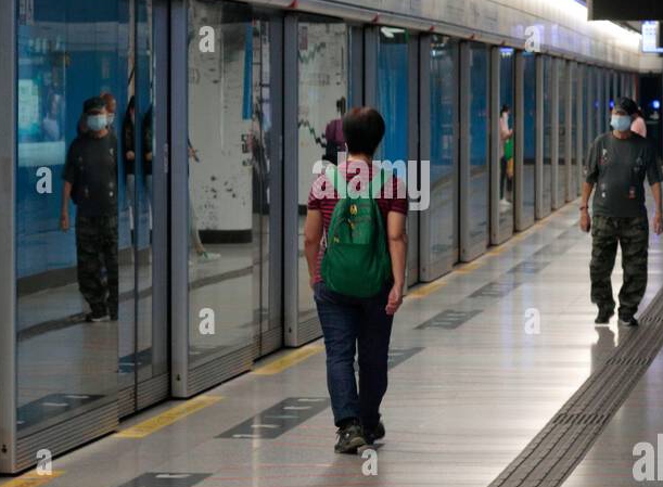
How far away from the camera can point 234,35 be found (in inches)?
434

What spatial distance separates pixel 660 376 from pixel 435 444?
2578 mm

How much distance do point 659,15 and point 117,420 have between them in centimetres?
783

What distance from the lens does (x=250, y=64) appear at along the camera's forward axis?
11390 mm

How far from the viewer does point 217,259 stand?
424 inches

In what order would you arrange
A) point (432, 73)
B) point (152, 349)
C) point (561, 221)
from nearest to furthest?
1. point (152, 349)
2. point (432, 73)
3. point (561, 221)

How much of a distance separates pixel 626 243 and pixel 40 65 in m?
6.12

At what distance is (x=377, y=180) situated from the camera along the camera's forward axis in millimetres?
8254

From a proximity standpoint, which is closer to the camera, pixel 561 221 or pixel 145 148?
pixel 145 148

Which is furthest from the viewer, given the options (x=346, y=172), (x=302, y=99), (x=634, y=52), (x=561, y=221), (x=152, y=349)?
(x=634, y=52)

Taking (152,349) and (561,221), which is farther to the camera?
(561,221)

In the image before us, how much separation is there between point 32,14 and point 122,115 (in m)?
1.28

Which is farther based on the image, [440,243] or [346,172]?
[440,243]

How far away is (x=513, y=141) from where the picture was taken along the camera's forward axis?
2419 cm

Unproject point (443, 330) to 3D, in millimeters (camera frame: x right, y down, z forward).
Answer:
(830, 645, 13325)

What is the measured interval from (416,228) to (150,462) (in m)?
9.33

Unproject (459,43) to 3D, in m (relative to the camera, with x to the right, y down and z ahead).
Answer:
(1.42, -2.21, 19.87)

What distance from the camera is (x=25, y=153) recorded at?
808 centimetres

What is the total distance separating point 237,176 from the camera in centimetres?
1122

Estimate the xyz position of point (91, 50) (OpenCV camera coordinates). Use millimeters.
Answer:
(-1163, -937, 8733)

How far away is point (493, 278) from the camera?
700 inches

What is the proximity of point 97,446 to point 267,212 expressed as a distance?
353 centimetres

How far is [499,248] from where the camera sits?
21914mm
